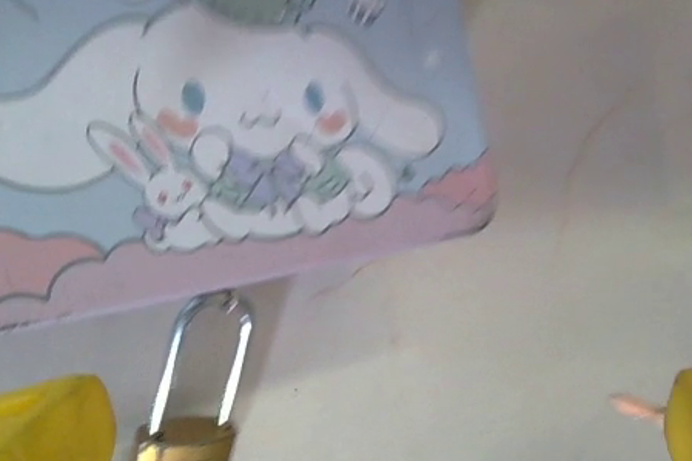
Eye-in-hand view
* **sideways offset of the padlock from fingertips (centimetres):** left: 6.0
* **TCP approach offset of the padlock (centimetres):** 5.4
* **vertical gripper jog to the padlock in wrist frame (centimetres):** down: 8.0
